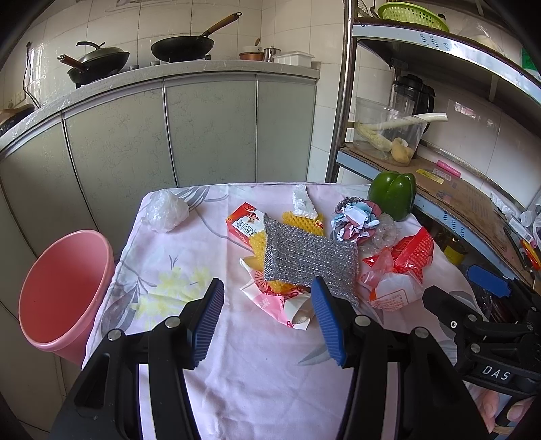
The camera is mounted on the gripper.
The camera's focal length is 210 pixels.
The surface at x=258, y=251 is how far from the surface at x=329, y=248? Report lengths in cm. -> The distance of the surface at x=329, y=248 from the surface at x=258, y=251 is about 7.9 centimeters.
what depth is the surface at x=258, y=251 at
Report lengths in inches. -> From the viewpoint of this photo, the surface at x=258, y=251 is 8.4 inches away.
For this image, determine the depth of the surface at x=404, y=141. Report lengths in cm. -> The surface at x=404, y=141 sits 48.1 centimeters from the camera.
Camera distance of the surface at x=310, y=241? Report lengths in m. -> The surface at x=310, y=241 is at a depth of 0.219 meters.
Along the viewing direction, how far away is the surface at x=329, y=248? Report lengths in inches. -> In camera coordinates, the surface at x=329, y=248 has a depth of 8.8 inches.
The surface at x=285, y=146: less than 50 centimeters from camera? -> no
